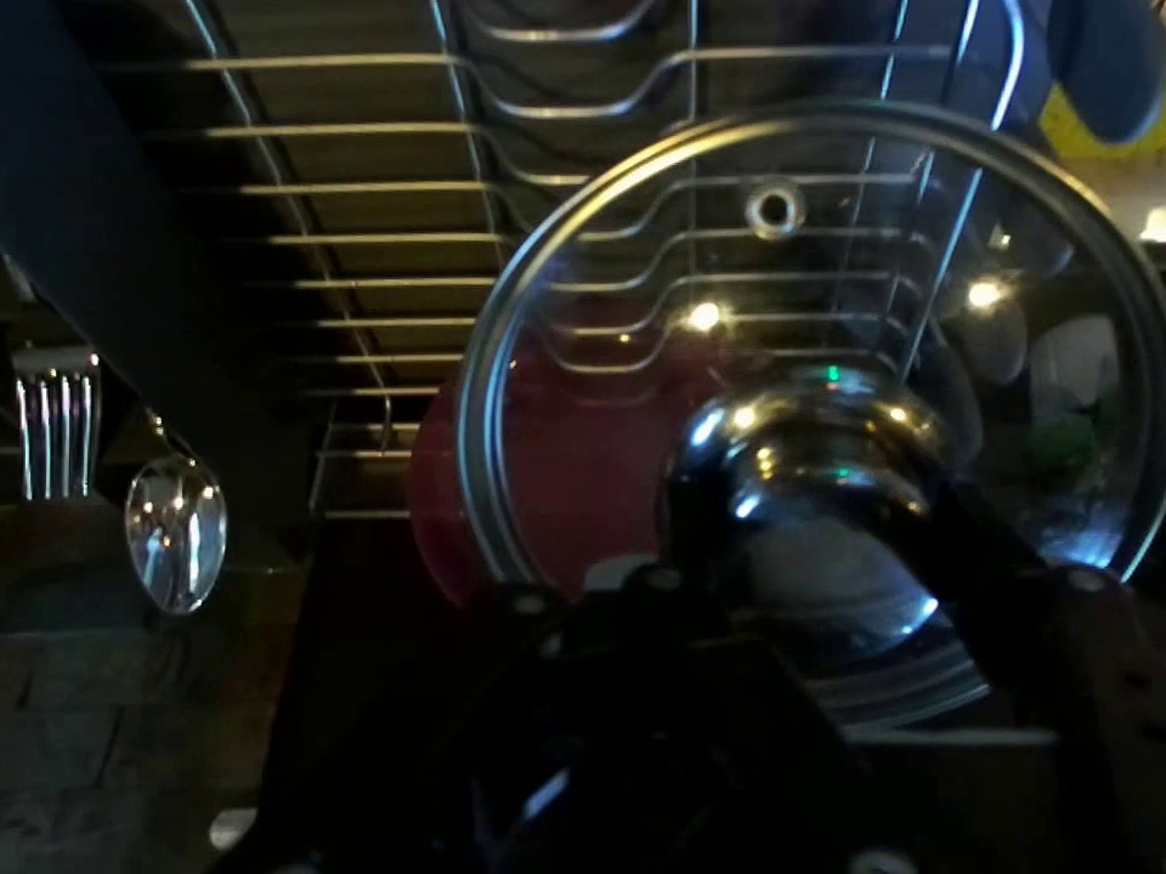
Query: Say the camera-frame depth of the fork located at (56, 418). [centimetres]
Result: 31.5 cm from the camera.
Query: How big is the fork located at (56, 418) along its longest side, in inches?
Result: Approximately 2.1 in.
